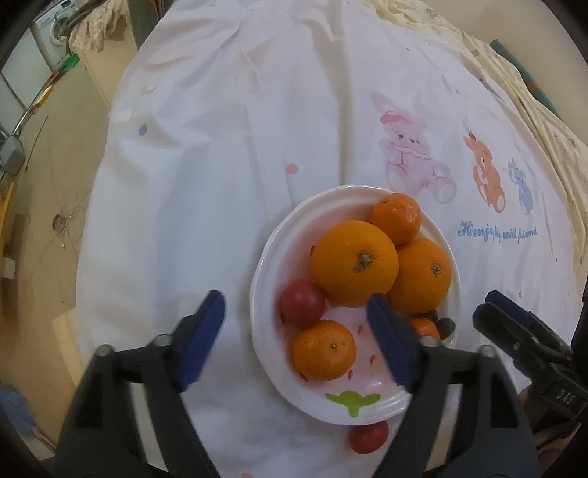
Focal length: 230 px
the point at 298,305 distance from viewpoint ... 14 centimetres.
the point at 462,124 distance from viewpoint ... 27 centimetres.
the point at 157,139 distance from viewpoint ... 14 centimetres.
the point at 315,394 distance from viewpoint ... 13 centimetres.
